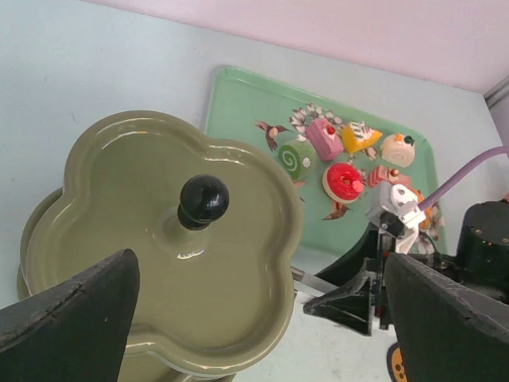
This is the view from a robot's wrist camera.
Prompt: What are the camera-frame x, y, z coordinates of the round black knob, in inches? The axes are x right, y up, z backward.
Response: -1.4, 0.2, -10.0

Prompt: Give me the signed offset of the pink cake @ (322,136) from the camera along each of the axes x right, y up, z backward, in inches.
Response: 3.8, 4.7, -28.6

